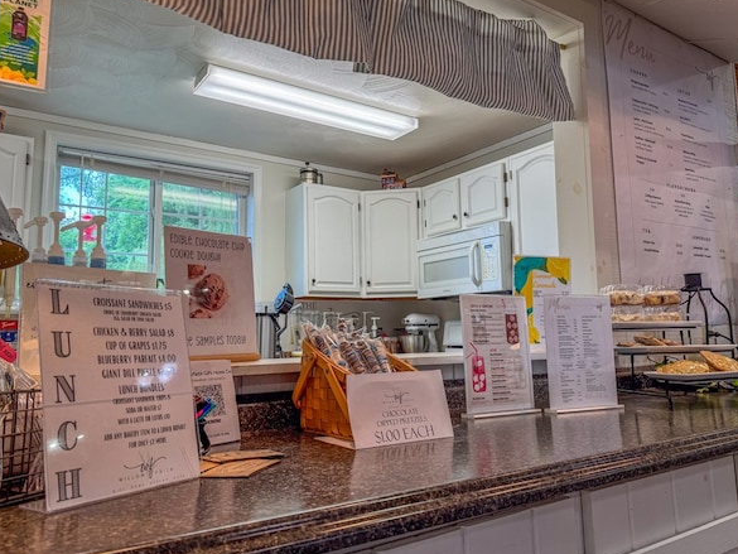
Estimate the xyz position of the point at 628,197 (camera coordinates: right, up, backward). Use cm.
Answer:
(102, 31, -226)

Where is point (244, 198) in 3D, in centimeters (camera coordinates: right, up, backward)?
(-93, 58, -430)

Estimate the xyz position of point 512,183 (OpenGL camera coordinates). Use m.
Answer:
(0.91, 0.59, -3.66)

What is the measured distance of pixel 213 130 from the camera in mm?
3797

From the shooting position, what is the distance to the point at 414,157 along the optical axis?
4.44m

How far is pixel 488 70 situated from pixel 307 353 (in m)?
1.35

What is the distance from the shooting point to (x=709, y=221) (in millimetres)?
2589

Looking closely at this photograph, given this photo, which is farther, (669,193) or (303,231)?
(303,231)

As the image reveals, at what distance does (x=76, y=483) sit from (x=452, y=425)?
2.48ft

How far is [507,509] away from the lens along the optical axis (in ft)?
2.67

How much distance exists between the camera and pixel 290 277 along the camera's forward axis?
14.1ft

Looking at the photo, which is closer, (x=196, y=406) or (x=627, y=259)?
(x=196, y=406)

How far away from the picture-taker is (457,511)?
717mm

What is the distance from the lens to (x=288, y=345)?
163 inches

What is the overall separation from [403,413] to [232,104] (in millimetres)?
2705

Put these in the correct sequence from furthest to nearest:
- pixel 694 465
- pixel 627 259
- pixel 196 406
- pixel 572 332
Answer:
pixel 627 259 > pixel 572 332 > pixel 694 465 > pixel 196 406

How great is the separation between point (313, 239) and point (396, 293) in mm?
768

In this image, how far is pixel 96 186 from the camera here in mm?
3731

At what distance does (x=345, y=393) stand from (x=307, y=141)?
3.22 m

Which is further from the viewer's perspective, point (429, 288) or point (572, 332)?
point (429, 288)

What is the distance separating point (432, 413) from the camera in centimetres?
110

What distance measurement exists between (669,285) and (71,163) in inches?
135

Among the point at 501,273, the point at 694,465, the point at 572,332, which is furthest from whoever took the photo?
the point at 501,273
